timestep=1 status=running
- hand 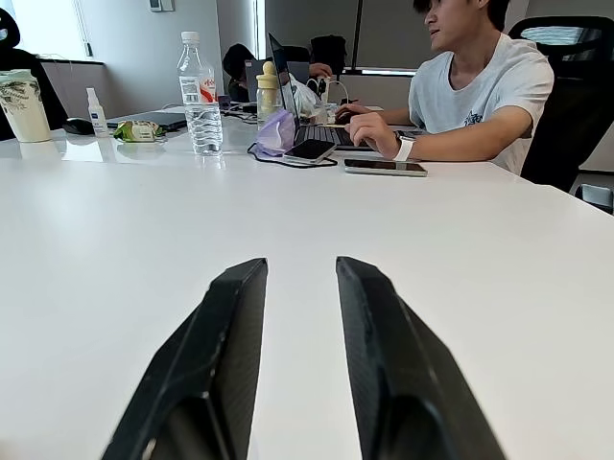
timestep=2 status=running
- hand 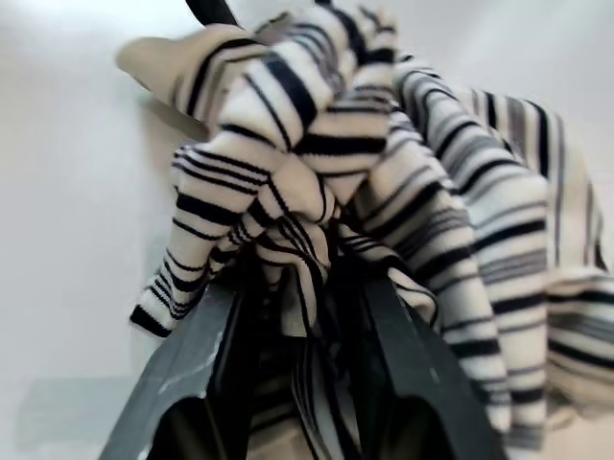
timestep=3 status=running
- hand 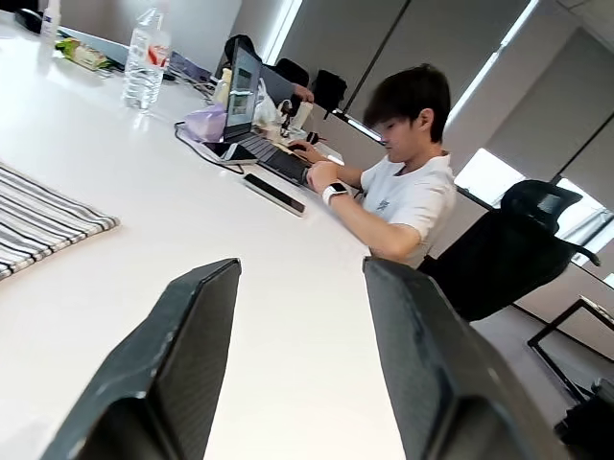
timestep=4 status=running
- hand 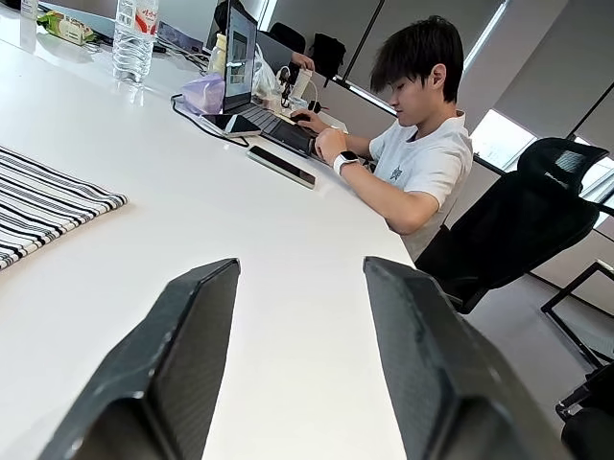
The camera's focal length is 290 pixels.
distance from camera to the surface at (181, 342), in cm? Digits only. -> 6.0
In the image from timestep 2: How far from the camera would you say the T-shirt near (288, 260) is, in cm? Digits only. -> 7.8
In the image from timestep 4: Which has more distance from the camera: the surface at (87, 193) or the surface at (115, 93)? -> surface at (115, 93)
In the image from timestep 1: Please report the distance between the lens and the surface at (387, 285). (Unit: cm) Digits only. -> 7.3
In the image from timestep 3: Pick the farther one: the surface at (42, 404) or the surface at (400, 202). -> surface at (400, 202)
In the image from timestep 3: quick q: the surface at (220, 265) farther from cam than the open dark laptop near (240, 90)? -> no
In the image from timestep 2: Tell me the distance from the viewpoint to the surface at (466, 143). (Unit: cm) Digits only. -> 8.8
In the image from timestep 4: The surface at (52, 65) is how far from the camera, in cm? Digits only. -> 49.7
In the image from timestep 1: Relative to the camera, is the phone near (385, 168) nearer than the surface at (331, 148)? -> yes
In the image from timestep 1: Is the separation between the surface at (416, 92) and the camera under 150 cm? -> yes
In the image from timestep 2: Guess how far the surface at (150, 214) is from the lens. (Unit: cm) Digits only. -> 11.3
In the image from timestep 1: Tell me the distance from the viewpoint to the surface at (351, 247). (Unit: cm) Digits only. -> 31.2
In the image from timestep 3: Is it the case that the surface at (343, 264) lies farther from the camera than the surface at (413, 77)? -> no
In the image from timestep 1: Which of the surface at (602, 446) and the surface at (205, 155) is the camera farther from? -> surface at (205, 155)
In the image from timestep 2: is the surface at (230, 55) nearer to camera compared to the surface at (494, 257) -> no
